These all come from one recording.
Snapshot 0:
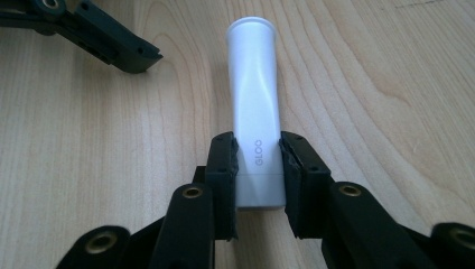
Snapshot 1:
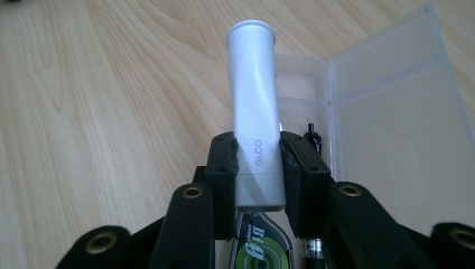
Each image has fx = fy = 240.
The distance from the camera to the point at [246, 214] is fifteen centimetres.
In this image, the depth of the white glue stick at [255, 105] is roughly nine centimetres.
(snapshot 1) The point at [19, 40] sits twenty-two centimetres from the camera.
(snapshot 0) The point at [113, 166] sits twelve centimetres from the camera.
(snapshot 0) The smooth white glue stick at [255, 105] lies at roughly nine centimetres from the camera.
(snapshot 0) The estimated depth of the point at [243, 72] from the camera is nine centimetres.
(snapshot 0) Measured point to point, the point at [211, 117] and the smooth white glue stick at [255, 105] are five centimetres apart.
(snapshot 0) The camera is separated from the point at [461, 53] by fifteen centimetres.
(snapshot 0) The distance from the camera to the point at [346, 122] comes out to thirteen centimetres.
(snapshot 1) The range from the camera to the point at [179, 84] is twenty-one centimetres.
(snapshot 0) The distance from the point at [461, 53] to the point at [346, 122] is nine centimetres.
